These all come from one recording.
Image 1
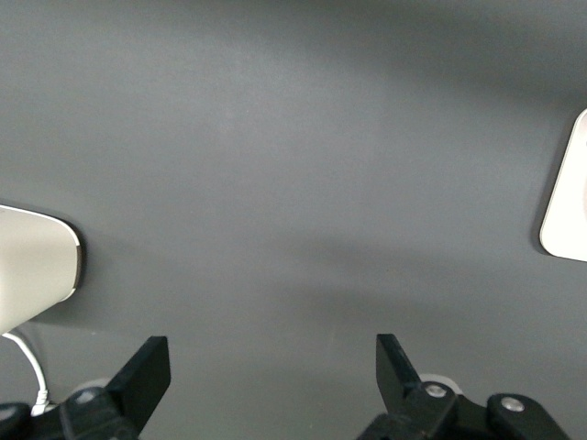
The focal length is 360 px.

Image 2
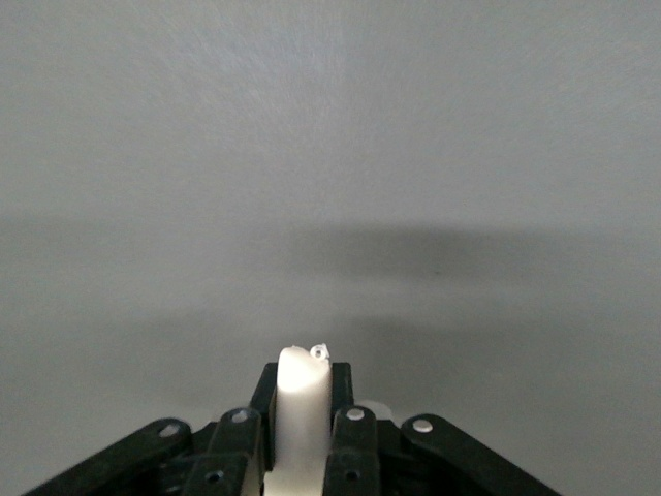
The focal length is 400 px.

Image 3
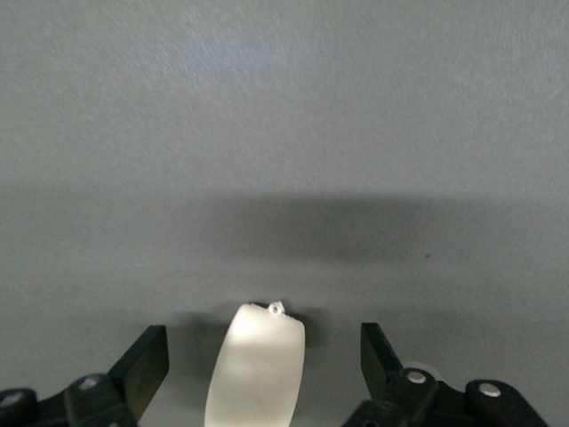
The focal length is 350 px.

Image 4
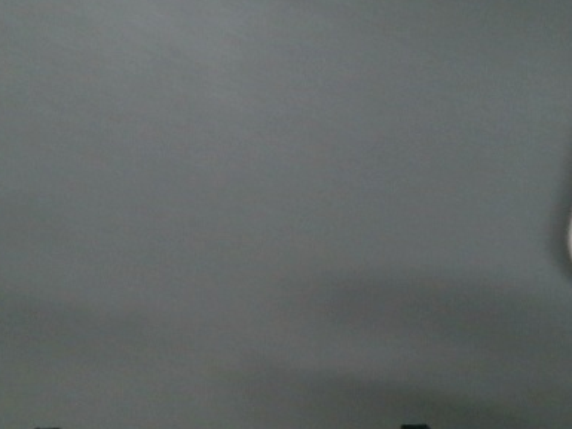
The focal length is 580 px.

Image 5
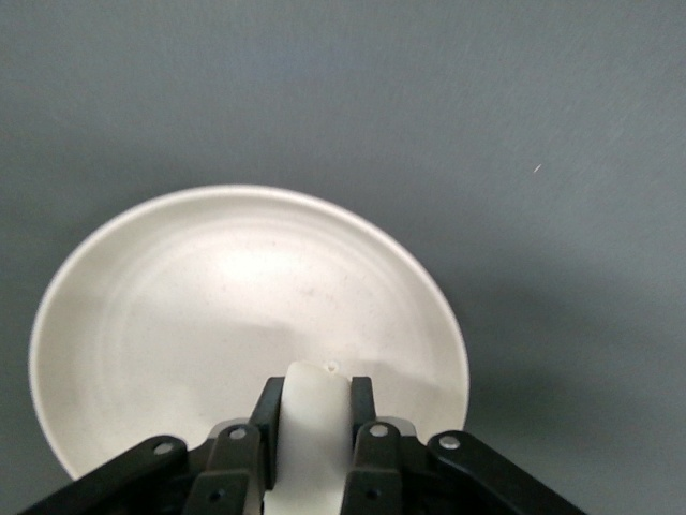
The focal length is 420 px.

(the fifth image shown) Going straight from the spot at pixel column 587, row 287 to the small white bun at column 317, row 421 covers 6.3 inches.
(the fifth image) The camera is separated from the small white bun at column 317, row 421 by 5.2 inches.
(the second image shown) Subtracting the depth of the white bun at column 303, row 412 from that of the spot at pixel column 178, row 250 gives 4.4 inches.
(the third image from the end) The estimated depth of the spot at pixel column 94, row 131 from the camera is 5.9 inches.
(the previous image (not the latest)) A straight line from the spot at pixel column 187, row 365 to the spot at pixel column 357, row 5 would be 9.8 inches long.
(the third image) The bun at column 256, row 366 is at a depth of 5.5 inches.
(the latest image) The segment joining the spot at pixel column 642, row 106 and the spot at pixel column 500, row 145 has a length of 2.6 inches.
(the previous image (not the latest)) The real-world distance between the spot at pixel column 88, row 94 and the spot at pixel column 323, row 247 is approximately 6.9 inches.
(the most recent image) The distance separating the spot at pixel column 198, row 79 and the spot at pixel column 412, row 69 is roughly 3.7 inches.
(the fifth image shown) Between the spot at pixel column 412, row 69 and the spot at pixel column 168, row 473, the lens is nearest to the spot at pixel column 168, row 473.
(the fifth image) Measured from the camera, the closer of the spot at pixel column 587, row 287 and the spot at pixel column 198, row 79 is the spot at pixel column 198, row 79.
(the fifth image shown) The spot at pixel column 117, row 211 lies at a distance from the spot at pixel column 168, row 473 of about 5.4 inches.
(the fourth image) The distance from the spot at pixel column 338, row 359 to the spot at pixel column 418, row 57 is 7.6 inches.
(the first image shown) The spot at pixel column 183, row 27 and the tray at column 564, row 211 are 23.9 inches apart.
